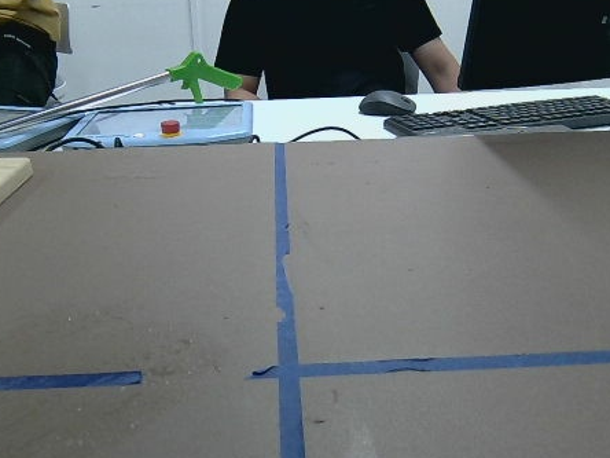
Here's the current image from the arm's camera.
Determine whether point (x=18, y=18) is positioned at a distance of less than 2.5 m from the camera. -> yes
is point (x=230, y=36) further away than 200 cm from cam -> no
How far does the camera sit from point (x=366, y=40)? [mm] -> About 1589 mm from the camera.
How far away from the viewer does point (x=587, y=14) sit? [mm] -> Its depth is about 738 mm.
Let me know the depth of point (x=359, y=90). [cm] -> Roughly 162.5 cm from the viewpoint.
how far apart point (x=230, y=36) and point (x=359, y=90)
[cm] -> About 35.6 cm apart.
